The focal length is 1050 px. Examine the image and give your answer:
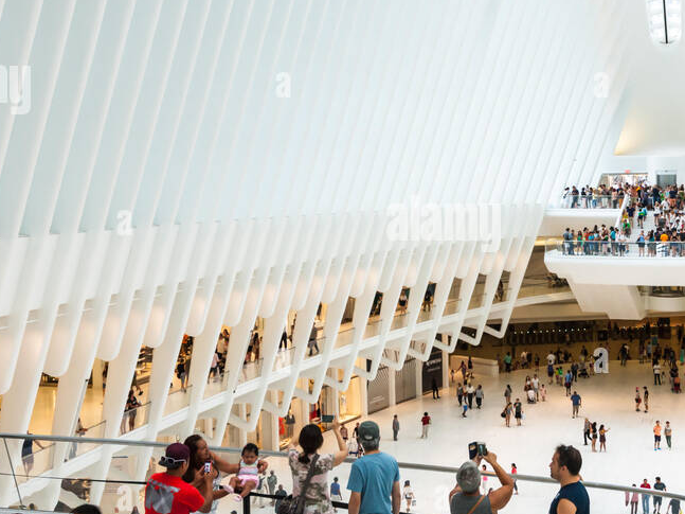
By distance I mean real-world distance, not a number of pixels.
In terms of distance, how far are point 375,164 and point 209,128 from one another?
244 inches

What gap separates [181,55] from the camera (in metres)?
14.5

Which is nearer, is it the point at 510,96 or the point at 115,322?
the point at 115,322

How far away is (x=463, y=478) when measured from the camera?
542 cm

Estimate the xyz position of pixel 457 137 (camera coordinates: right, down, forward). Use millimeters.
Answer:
(2773, -2868, 25038)

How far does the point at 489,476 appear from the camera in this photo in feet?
19.4

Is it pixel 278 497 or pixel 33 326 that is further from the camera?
pixel 33 326

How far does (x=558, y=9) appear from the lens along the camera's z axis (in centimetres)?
2901

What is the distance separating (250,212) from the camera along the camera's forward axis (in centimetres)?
1809

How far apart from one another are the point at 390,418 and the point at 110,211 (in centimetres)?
2040

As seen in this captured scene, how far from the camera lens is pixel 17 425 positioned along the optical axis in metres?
14.9

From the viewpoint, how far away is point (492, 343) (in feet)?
153

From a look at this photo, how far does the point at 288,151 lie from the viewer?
59.4ft

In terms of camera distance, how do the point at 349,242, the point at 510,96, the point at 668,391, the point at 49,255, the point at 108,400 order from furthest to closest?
the point at 668,391 → the point at 510,96 → the point at 349,242 → the point at 108,400 → the point at 49,255

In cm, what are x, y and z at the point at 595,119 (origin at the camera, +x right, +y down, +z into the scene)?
(971, -530, 3965)

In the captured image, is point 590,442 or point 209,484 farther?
point 590,442

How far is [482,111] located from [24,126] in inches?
600

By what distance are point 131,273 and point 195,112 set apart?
8.31 feet

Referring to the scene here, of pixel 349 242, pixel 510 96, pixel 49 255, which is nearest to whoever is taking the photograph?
pixel 49 255

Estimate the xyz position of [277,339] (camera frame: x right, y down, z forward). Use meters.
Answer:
(-1.33, 1.72, 22.05)

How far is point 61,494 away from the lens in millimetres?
7595

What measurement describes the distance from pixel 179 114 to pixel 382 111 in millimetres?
6585

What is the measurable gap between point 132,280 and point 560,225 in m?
25.3
